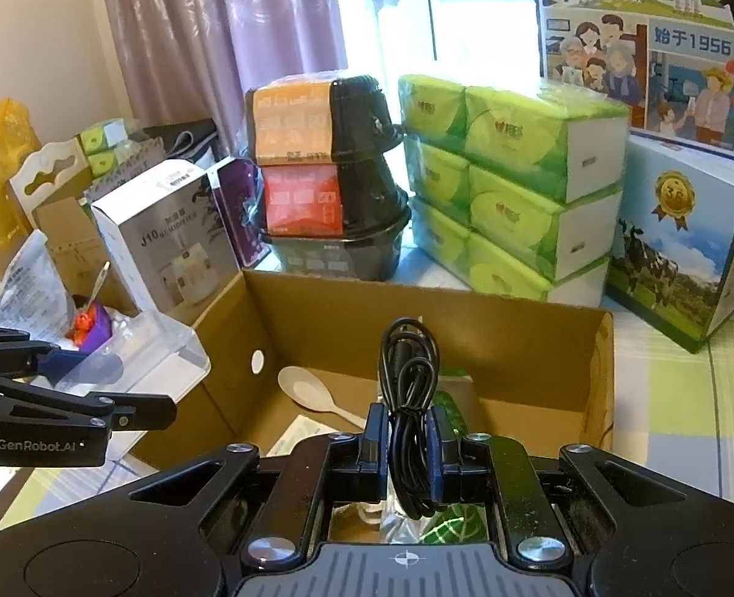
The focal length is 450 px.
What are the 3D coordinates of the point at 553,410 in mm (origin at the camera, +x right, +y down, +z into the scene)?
(173, 105, 398)

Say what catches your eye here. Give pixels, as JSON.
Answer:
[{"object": "black cable", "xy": [407, 404]}]

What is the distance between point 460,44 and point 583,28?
108.2 cm

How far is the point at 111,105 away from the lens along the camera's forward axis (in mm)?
1633

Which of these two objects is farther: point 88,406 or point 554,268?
point 554,268

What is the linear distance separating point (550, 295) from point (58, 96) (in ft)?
6.141

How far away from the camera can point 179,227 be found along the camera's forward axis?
535 millimetres

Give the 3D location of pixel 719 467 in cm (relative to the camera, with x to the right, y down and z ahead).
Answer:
(31.5, 15.3, 30.5)

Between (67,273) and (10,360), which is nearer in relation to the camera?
(10,360)

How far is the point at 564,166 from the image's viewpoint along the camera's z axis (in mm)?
338

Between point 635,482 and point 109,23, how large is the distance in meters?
2.131

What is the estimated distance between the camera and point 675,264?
15.41 inches

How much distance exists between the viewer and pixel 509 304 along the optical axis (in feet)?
1.131

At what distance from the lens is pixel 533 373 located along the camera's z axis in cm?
38.0

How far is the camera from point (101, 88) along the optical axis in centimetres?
156.4

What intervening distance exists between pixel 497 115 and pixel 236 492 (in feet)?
1.297

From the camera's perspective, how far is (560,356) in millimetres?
356
